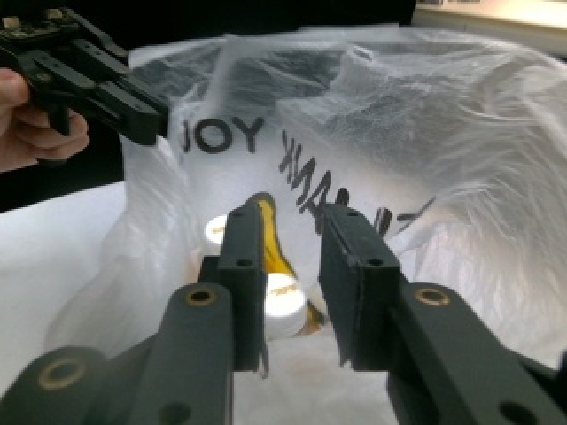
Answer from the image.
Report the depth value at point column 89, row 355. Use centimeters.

5.9 cm.

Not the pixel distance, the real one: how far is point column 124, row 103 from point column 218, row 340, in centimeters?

22.7 cm.

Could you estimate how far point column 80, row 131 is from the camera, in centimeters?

30.5 cm.

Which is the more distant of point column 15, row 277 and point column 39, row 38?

Point column 15, row 277.

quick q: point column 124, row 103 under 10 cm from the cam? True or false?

False.

